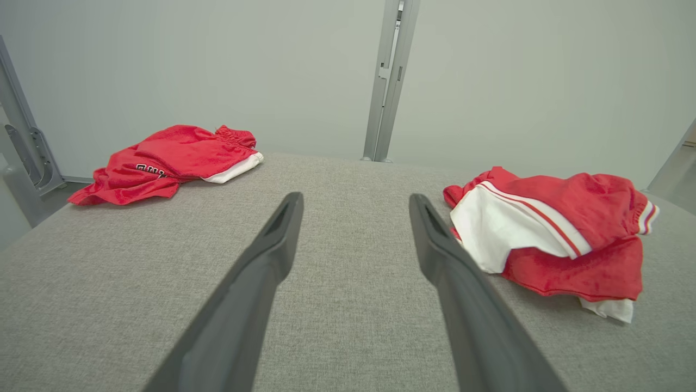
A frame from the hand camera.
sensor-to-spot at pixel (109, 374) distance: 16 centimeters
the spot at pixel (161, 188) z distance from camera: 32 centimeters
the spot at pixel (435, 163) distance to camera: 81 centimeters
